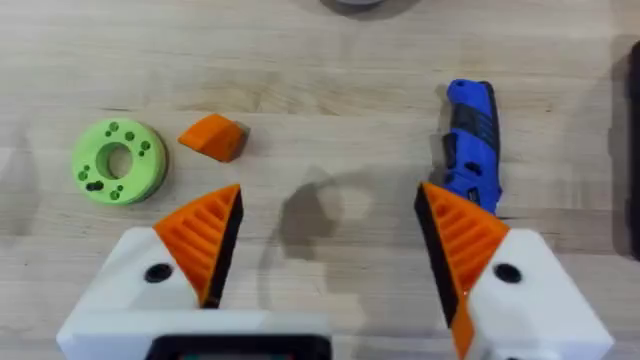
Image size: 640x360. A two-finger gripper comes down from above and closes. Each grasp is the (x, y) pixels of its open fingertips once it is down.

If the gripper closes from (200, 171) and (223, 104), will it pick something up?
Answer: Yes

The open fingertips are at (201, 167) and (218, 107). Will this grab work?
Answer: Yes

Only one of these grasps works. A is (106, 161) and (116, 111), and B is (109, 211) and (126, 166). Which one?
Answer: B

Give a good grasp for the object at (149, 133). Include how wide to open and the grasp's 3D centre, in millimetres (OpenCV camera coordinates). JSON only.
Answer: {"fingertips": [[124, 161], [136, 112]], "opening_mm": 53, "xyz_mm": [-203, -39, 382]}

